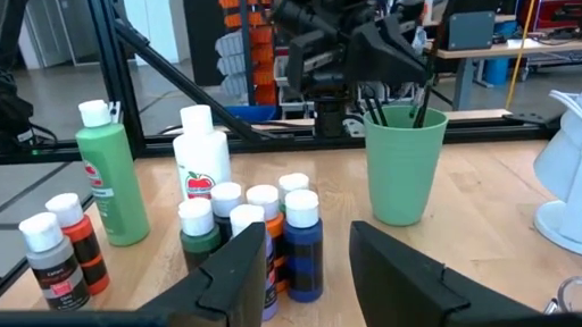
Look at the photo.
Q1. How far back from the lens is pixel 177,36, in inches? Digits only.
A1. 184.1

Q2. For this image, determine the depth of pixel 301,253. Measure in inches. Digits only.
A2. 11.9

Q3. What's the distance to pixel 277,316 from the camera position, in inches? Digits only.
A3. 12.2

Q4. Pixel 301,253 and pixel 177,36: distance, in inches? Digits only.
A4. 193.2

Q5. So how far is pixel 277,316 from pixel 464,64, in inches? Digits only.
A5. 93.6

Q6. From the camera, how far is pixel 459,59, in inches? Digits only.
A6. 91.8

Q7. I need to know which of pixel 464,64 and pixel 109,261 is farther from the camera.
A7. pixel 464,64

